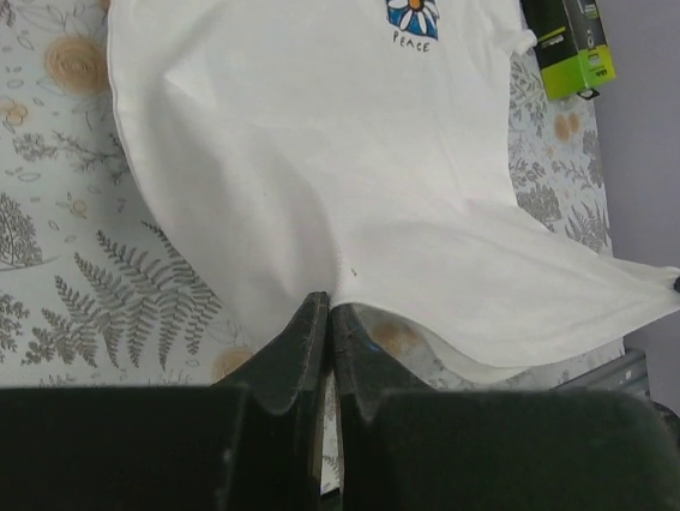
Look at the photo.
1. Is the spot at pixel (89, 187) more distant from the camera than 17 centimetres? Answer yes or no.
Yes
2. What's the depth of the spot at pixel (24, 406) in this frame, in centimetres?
3.3
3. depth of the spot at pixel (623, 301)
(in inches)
15.3
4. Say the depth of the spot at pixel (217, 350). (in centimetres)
34.2
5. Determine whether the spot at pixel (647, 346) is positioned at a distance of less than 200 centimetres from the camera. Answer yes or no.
Yes
